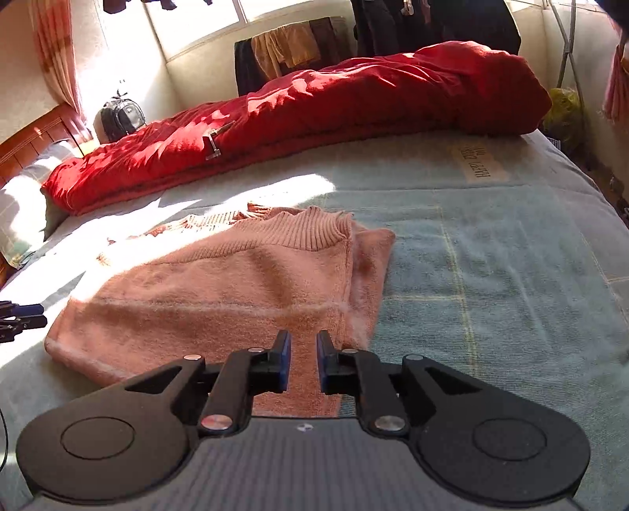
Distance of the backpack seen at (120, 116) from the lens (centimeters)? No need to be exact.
about 144 centimeters
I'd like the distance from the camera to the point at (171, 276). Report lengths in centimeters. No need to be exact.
about 35 centimeters
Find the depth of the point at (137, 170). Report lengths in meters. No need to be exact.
about 0.73 meters
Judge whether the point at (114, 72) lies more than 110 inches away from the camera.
no
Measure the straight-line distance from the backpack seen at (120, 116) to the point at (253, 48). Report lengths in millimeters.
about 957 millimeters
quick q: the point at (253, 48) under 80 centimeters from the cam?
no
